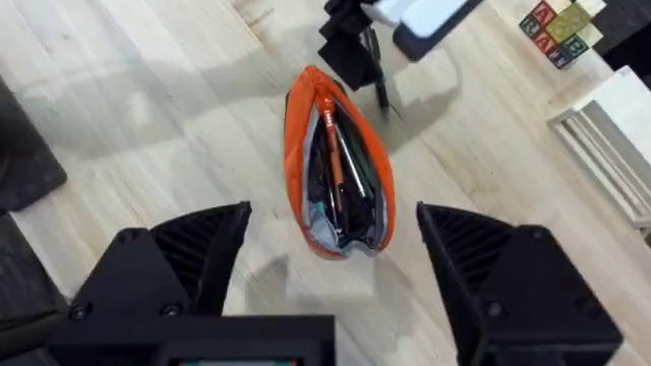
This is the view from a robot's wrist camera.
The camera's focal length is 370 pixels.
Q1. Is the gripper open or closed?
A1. It is open.

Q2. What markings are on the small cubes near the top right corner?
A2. The cubes have letters on their colored faces.

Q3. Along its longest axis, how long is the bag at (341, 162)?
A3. ~20.2 cm

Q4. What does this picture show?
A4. Two black gripper fingers are above a light wooden surface with an unzipped orange-edged pouch of pens, some lettered cubes and a few other items on it.

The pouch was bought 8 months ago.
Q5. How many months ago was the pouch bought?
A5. The pouch was bought 8 months ago.

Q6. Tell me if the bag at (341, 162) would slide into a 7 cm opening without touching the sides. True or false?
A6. false

